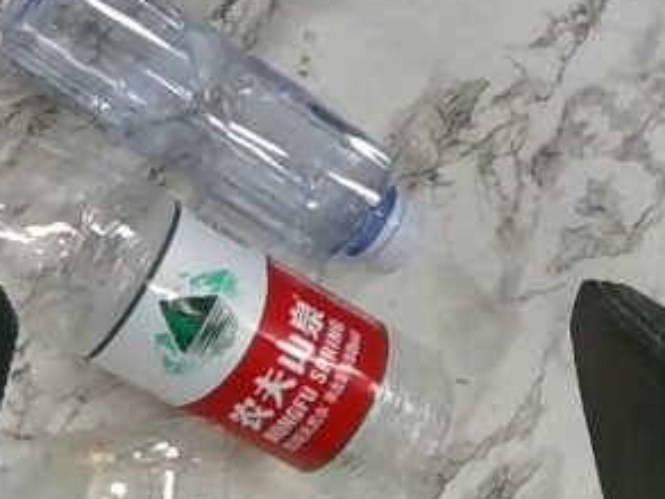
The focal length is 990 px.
Please determine how far apart the red-labelled bottle at pixel [243, 345] and the point at [198, 436] are.
Answer: approximately 3 centimeters
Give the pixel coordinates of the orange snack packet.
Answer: There isn't an orange snack packet in this view.
